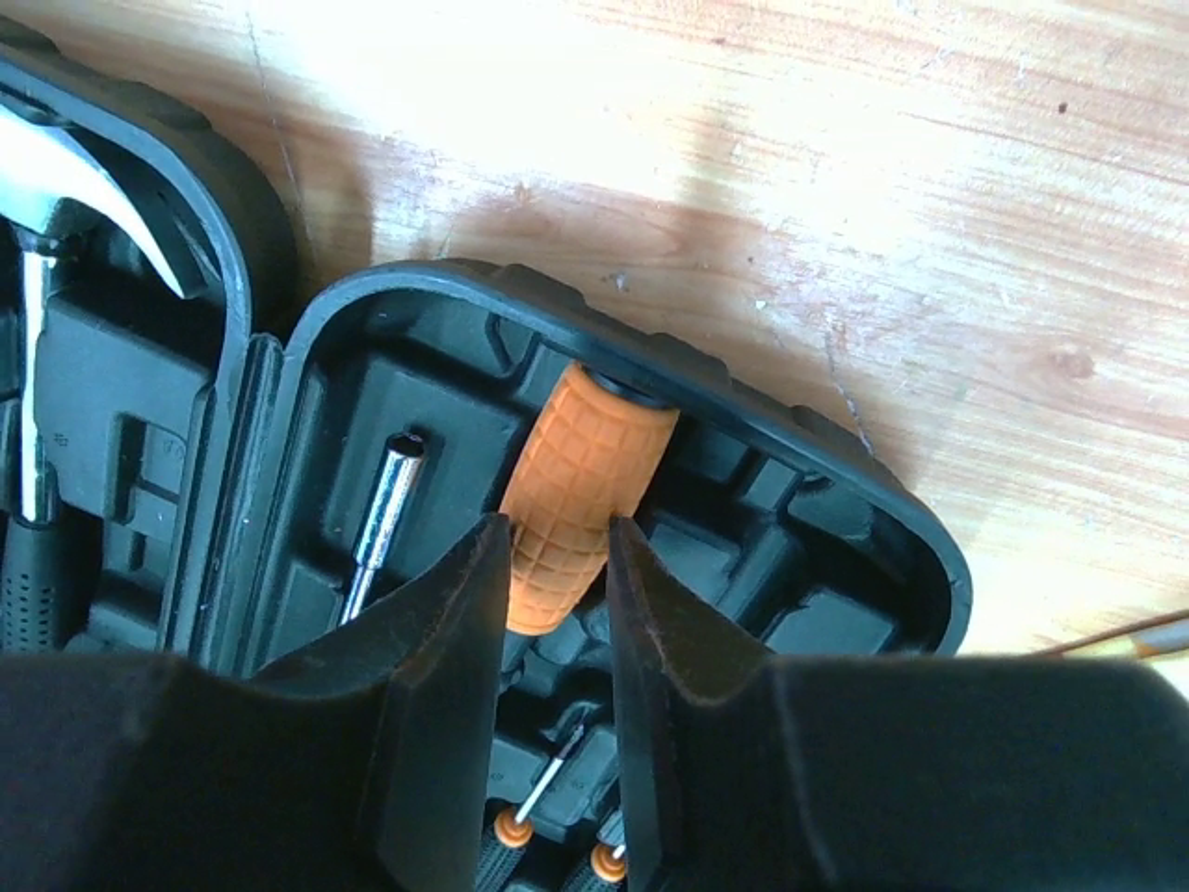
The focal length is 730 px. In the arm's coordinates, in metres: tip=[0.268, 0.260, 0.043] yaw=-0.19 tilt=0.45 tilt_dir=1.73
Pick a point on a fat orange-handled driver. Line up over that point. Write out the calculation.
Fat orange-handled driver: pixel (601, 435)
Going straight down, the gripper lands at: (558, 536)
Gap right in the picture ≈ 0.008 m
Gap up in the picture ≈ 0.023 m
Picture right, in the arm's axes = (cos(yaw), sin(yaw)) = (cos(-0.19), sin(-0.19)) = (0.982, -0.189)
Picture up, in the arm's axes = (-sin(yaw), cos(yaw)) = (0.189, 0.982)
Move = gap right × picture right + gap up × picture up = 0.008 × (0.982, -0.189) + 0.023 × (0.189, 0.982) = (0.012, 0.021) m
New position = tip + move = (0.268, 0.260) + (0.012, 0.021) = (0.280, 0.281) m
Distance to move = √(0.012² + 0.021²) = 0.024 m
Lined up before the move (within 0.02 m)? 0.024 ≥ 0.02, so no
